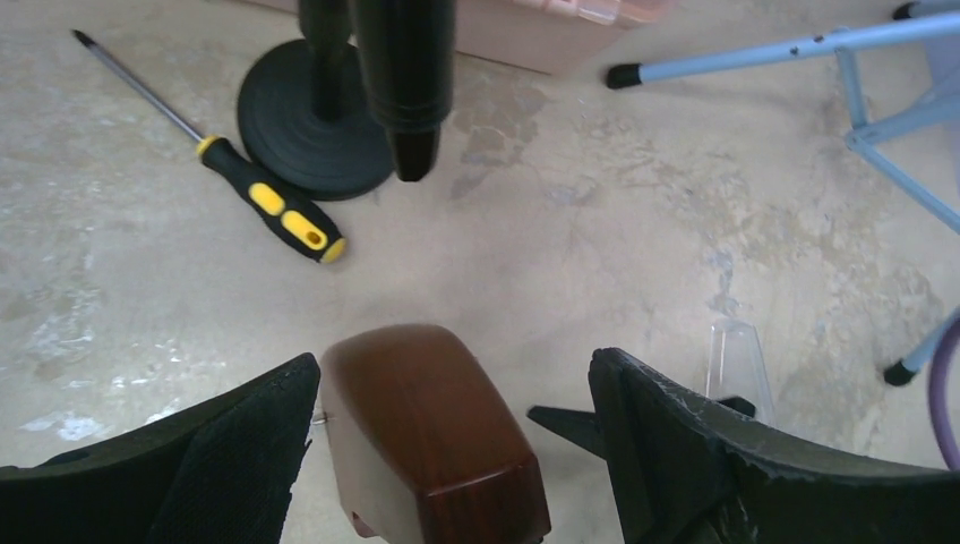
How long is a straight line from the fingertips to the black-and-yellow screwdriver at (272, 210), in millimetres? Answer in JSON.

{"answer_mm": 195}

